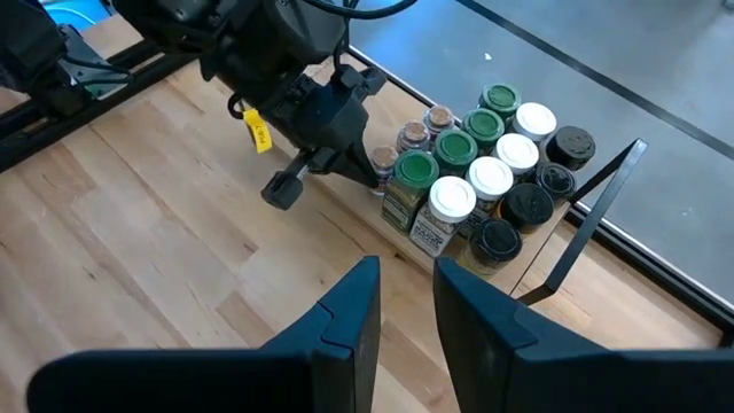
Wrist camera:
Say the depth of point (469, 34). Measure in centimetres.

Its depth is about 191.0 cm.

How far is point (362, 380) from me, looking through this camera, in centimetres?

Around 6.8 cm.

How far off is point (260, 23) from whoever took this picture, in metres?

Its depth is about 0.281 m.

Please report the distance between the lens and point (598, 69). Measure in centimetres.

Depth: 180.9 cm.

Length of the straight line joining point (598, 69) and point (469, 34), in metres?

About 0.650 m, straight-line.

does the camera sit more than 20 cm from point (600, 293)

Yes.

